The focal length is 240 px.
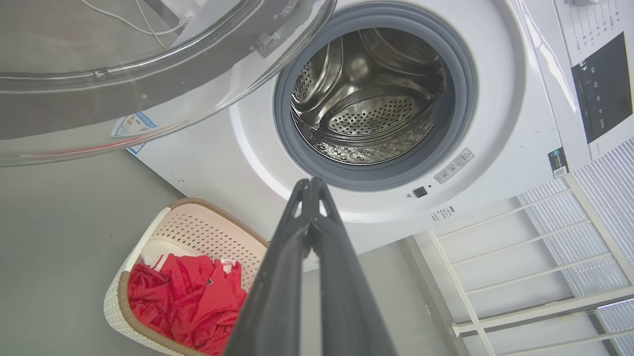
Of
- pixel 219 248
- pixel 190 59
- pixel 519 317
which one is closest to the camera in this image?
pixel 190 59

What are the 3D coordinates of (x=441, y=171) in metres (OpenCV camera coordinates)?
(0.251, -0.002, 0.484)

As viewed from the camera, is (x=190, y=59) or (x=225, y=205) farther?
(x=225, y=205)

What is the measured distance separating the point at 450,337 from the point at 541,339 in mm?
520

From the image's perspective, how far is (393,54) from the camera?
2.293 ft

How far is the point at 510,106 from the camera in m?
0.39

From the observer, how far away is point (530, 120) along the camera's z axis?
38.6 centimetres

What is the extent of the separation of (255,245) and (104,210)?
30.8 centimetres

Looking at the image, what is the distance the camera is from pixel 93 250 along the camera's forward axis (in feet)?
1.40

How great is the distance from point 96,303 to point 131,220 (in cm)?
15.9

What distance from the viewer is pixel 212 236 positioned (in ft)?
1.78

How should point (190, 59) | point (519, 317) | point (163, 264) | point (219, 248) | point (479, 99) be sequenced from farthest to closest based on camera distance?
point (519, 317)
point (219, 248)
point (163, 264)
point (479, 99)
point (190, 59)

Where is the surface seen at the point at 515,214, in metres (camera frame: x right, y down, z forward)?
(1.330, 0.282, 1.579)

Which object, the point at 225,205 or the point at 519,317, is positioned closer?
the point at 225,205

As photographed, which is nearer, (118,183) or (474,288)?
(118,183)

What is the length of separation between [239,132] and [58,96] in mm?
284

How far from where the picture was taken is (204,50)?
0.816 feet

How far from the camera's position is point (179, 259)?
1.633ft

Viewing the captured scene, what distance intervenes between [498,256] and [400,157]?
1.64m

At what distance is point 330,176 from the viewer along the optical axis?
521 mm

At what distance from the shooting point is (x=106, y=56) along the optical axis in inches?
8.13

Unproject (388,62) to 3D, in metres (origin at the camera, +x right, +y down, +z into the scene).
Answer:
(0.217, -0.329, 0.720)

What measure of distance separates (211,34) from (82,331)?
0.49m
